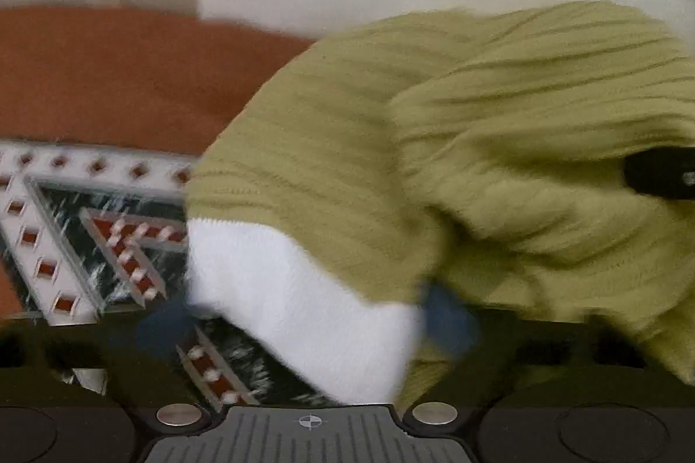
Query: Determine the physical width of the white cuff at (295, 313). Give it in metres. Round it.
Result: Roughly 0.03m
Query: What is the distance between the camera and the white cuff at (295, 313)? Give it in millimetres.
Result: Roughly 132mm
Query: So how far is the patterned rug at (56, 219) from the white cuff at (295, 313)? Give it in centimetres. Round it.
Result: Roughly 11cm
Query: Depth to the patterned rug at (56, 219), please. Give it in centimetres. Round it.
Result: Roughly 16cm
